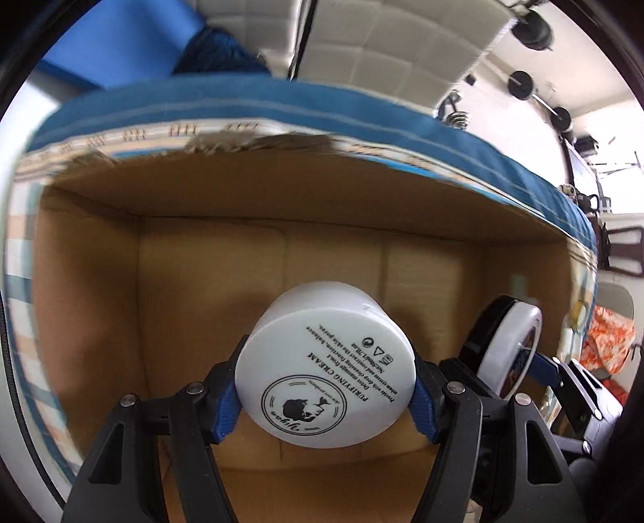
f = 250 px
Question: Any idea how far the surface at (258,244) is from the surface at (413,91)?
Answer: 57.2 centimeters

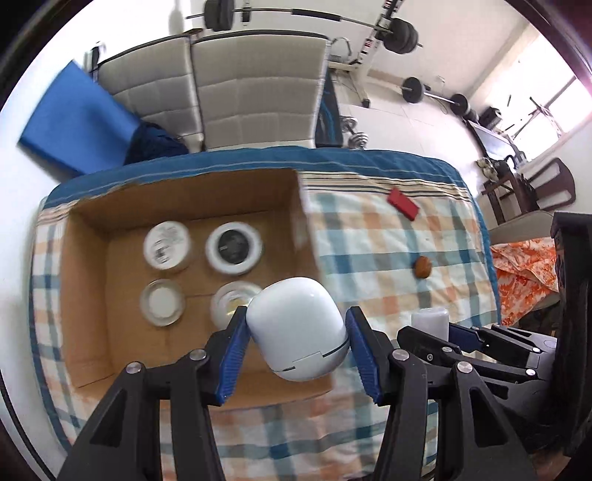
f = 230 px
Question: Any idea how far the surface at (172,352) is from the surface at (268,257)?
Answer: 20.2 centimeters

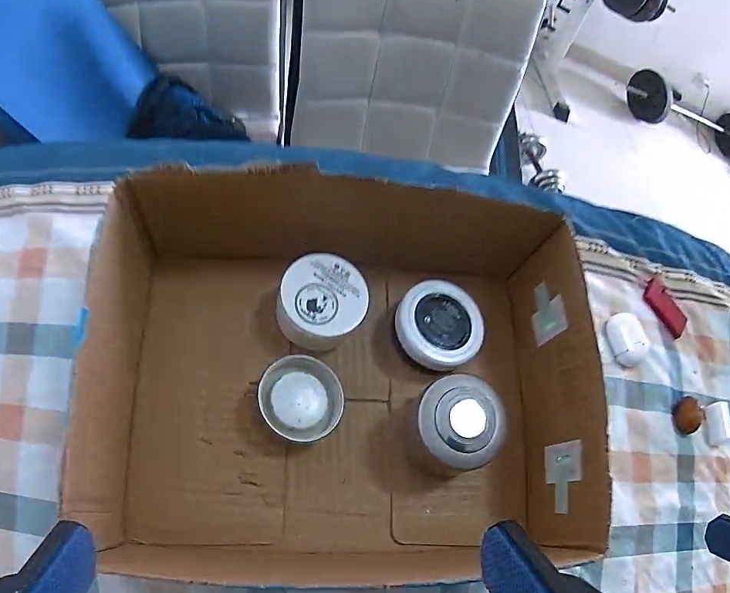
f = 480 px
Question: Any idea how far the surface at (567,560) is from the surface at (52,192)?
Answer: 53.2 centimeters

